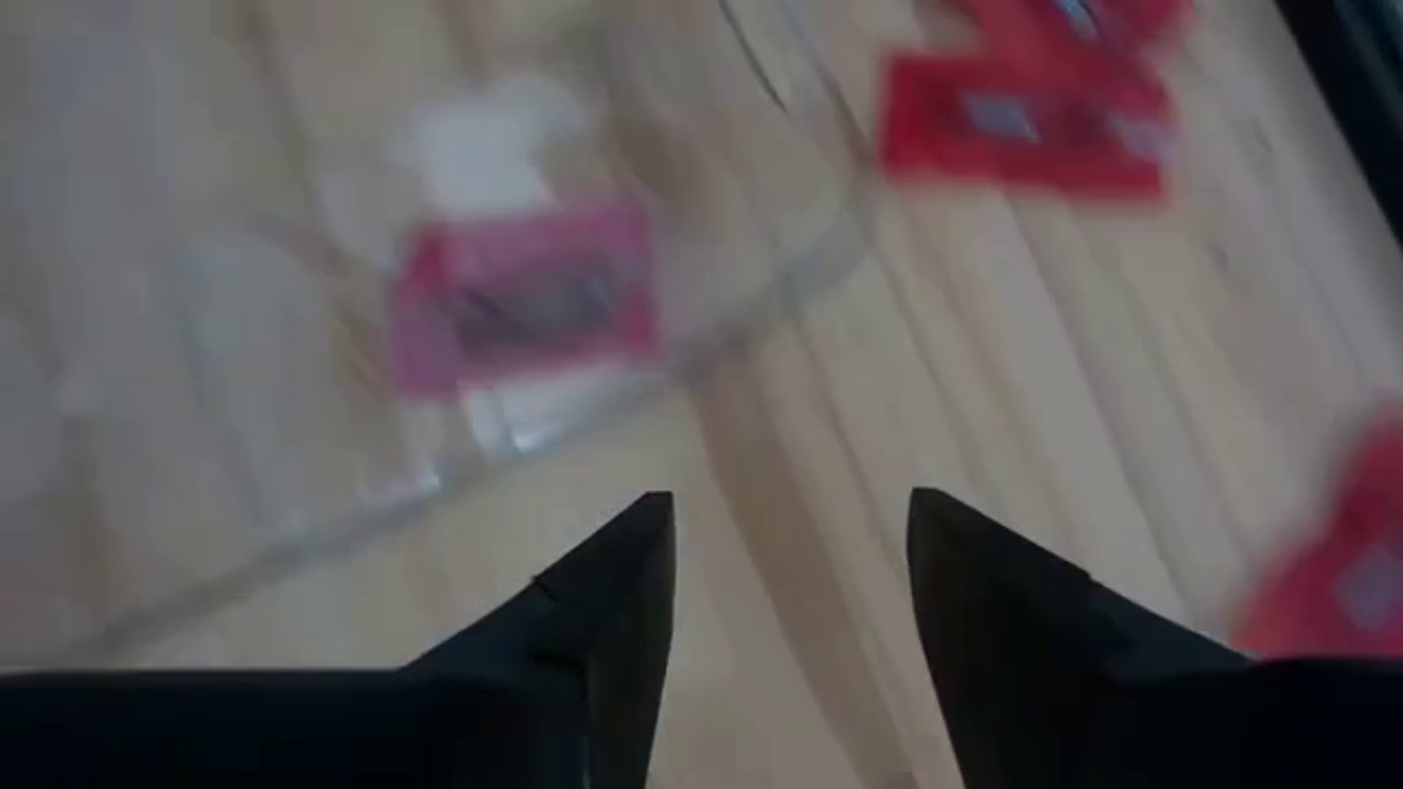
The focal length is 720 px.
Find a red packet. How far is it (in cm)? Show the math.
Location: (522, 286)
Edge pixels: (390, 317), (649, 281)
Size in pixels = √((649 - 390)² + (317 - 281)²) = 261 px
Real size ≈ 10.5 cm
Distance = focal length × real size / size in pixels = 720 × 10.5 / 261 = 29.0 cm
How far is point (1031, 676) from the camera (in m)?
0.07
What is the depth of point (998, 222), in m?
0.28
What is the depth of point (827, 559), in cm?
26.8
